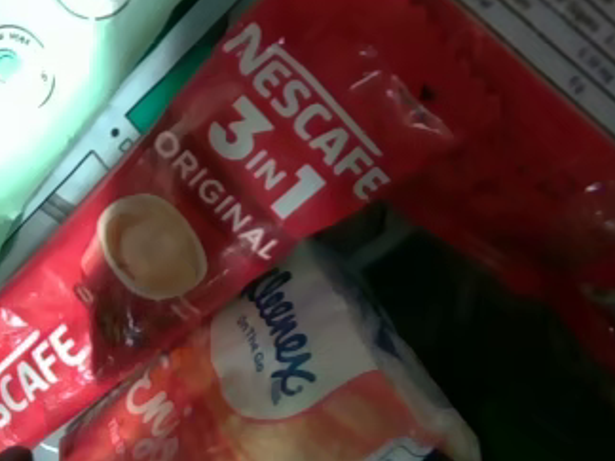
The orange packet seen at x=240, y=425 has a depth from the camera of 9 centimetres.
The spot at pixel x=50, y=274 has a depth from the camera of 10 centimetres.
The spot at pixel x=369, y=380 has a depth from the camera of 8 centimetres.
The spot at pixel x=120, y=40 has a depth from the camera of 9 centimetres.
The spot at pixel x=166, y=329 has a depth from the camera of 10 centimetres.
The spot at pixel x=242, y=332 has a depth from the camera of 10 centimetres.
